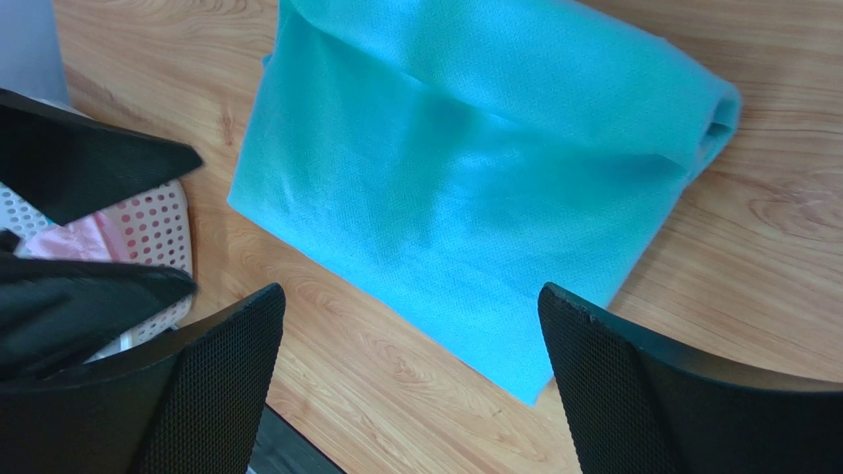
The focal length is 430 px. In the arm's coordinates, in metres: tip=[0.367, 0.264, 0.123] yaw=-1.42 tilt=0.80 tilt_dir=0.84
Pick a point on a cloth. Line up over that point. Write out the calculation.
Cloth: at (86, 241)
Spot straight below the gripper: (495, 235)
Gap right in the image ≈ -0.317 m
Gap up in the image ≈ -0.037 m
Image right, in the arm's axes = (cos(yaw), sin(yaw)) = (cos(-1.42), sin(-1.42)) = (0.150, -0.989)
Image up, in the arm's axes = (-sin(yaw), cos(yaw)) = (0.989, 0.150)
Move = gap right × image right + gap up × image up = -0.317 × (0.150, -0.989) + (-0.037) × (0.989, 0.150) = (-0.084, 0.308) m
Target = tip + move = (0.367, 0.264) + (-0.084, 0.308) = (0.283, 0.572) m
Length of the move = √((-0.084)² + 0.308²) = 0.319 m
Lined up before the move (within 0.02 m)? 0.319 ≥ 0.02, so no
